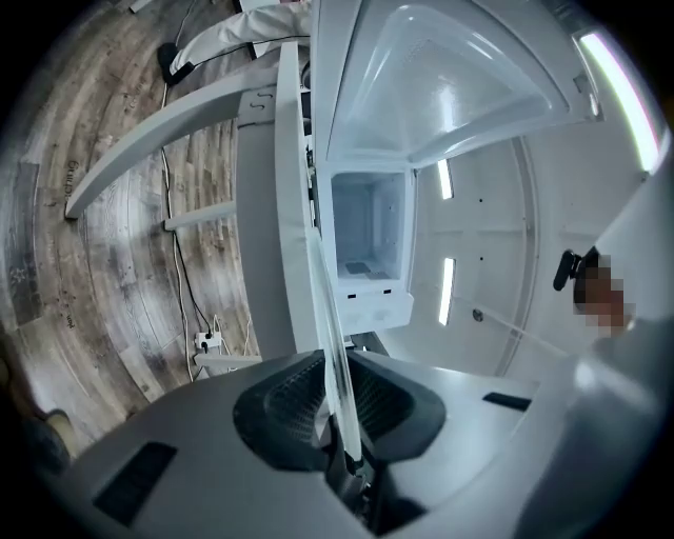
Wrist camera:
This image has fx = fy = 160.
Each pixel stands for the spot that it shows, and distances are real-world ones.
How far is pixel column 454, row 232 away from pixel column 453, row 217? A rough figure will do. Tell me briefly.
approx 30 cm
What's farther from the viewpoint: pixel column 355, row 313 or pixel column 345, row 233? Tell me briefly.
Pixel column 345, row 233 is the more distant one.
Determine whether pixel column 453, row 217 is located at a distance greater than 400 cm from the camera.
No.
